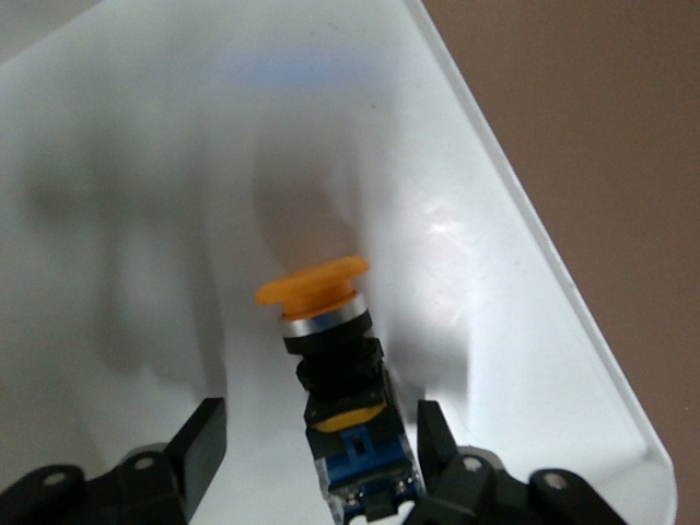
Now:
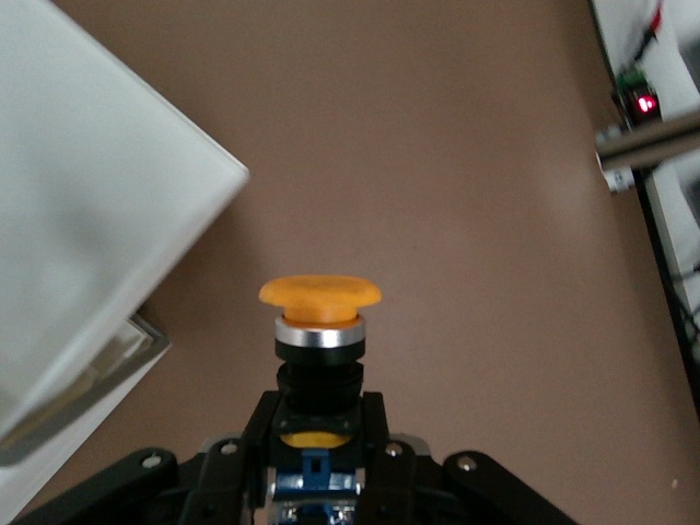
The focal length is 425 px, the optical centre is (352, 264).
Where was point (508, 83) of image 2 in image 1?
out of view
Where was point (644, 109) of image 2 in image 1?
out of view
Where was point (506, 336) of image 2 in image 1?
out of view
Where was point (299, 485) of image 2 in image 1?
moved
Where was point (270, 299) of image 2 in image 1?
moved
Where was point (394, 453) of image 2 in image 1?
on the gripper
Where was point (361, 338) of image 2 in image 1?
moved
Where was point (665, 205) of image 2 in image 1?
out of view
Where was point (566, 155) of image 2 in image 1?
out of view
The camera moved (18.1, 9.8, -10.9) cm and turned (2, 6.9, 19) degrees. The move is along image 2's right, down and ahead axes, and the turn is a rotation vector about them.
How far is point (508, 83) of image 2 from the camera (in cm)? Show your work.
Same point in image 1: out of view, so can't triangulate
Depth by eye ≈ 50.9 cm
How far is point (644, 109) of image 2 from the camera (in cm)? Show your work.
Same point in image 1: out of view, so can't triangulate
Depth by eye ≈ 49.2 cm
